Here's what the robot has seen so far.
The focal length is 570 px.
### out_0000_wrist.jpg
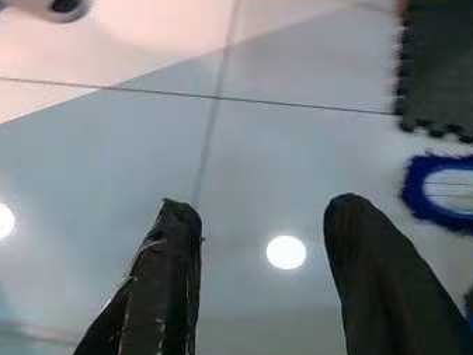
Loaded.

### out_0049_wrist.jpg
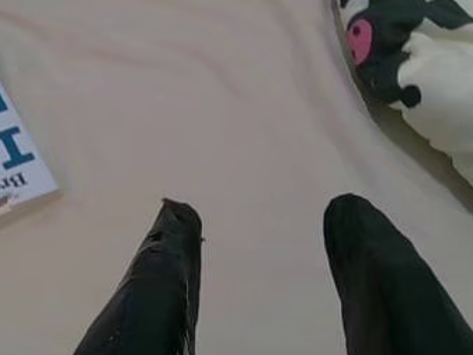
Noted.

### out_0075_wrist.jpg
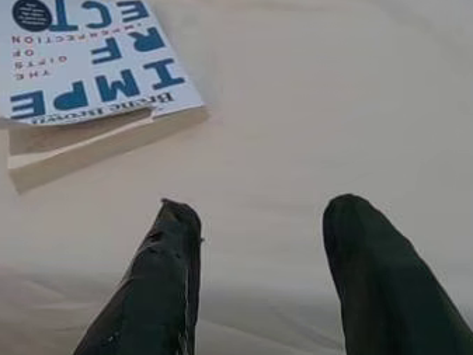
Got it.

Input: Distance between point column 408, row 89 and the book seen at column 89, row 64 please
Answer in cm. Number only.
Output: 24.3
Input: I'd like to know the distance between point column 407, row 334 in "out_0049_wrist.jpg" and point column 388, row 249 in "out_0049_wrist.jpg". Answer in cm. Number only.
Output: 1.6
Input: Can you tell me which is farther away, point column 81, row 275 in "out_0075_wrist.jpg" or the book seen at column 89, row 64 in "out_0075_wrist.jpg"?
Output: book seen at column 89, row 64 in "out_0075_wrist.jpg"
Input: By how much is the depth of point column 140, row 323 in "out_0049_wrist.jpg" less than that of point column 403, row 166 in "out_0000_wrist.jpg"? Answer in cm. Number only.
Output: 91.4
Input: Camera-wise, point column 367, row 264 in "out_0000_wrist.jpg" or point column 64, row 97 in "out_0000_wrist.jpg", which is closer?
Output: point column 367, row 264 in "out_0000_wrist.jpg"
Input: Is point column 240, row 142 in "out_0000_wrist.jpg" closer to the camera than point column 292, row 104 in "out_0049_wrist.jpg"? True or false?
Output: False
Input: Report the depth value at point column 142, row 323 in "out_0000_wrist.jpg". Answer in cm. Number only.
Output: 6.8
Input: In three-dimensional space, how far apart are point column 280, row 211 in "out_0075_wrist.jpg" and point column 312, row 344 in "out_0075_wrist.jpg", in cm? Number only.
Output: 7.6
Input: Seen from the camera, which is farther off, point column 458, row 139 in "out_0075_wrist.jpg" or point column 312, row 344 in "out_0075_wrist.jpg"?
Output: point column 458, row 139 in "out_0075_wrist.jpg"
